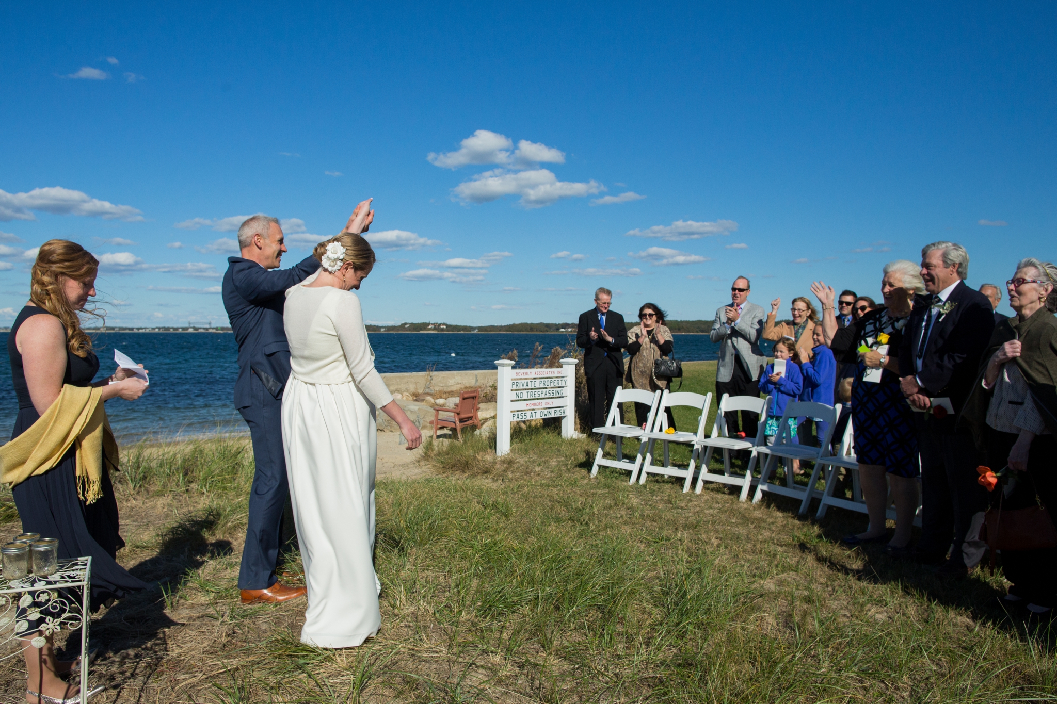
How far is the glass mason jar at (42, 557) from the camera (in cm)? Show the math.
Endpoints: (44, 537), (44, 576)
Physical span ≈ 14.0 cm
Span in the image = 576 - 537 = 39 px
Focal length ≈ 660 px
Depth = focal length × physical span / span in the image = 660 × 14.0 / 39 = 236.9 cm
